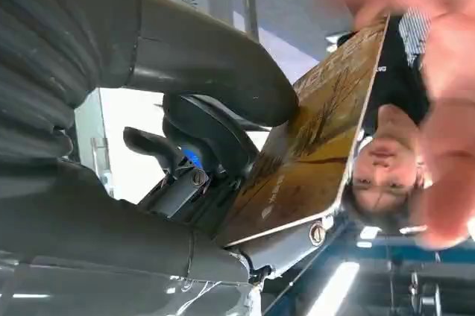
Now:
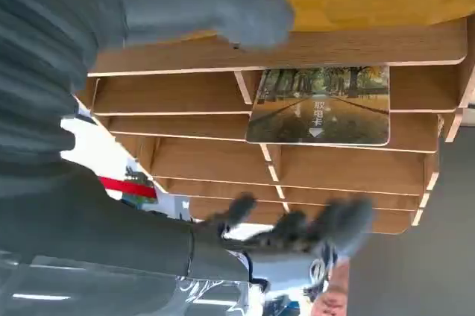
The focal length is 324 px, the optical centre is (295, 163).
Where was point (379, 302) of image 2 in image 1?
out of view
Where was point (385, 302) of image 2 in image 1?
out of view
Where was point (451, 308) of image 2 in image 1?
out of view
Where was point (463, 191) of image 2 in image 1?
out of view
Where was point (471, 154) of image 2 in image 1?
out of view
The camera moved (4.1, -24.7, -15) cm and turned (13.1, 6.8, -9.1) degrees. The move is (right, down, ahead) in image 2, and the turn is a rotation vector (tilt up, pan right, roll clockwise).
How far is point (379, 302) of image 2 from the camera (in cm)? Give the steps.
Same point in image 1: out of view, so can't triangulate
Estimated depth ≈ 30.1 cm
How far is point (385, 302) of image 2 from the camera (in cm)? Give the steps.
Same point in image 1: out of view, so can't triangulate
Estimated depth ≈ 29.9 cm
